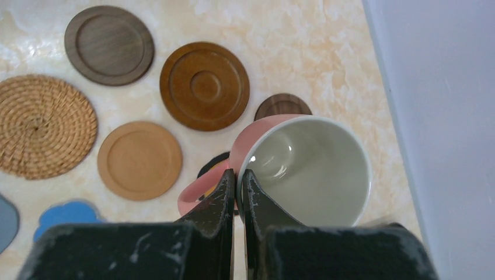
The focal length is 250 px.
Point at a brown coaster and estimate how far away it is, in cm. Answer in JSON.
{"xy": [203, 77], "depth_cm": 30.9}
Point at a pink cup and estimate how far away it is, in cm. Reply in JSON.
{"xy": [304, 156], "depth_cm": 18.6}
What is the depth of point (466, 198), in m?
0.35
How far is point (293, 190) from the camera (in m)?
0.19
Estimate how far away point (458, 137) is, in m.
0.34
